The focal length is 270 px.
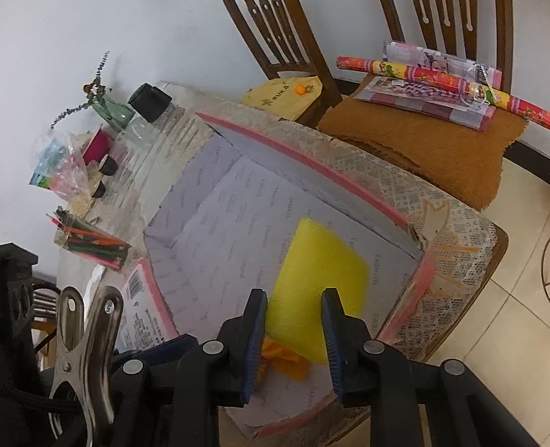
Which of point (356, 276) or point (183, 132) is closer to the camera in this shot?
point (356, 276)

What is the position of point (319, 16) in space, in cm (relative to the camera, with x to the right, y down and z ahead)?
(17.4, -92.2, 91.6)

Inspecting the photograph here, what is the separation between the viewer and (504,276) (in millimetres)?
638

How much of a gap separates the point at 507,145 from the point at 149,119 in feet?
3.127

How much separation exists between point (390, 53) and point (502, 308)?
0.882 m

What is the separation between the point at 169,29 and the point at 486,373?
186.8 cm

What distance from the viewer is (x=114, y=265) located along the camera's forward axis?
1.378 feet

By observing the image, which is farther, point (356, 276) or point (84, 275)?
point (84, 275)

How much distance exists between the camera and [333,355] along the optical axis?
82mm

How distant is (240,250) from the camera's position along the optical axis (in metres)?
0.272

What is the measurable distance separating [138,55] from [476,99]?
132.0 cm

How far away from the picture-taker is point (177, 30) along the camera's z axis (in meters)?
0.976

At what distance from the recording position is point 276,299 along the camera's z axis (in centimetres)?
12.6

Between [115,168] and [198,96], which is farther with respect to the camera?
[115,168]

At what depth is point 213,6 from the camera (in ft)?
3.226

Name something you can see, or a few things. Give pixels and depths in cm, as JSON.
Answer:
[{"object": "yellow sponge", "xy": [321, 275], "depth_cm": 13.1}, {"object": "table", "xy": [461, 219], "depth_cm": 16.9}]

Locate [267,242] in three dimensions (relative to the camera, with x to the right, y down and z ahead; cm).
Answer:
(-0.7, 1.8, 25.6)

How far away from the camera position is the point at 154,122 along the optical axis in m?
0.708
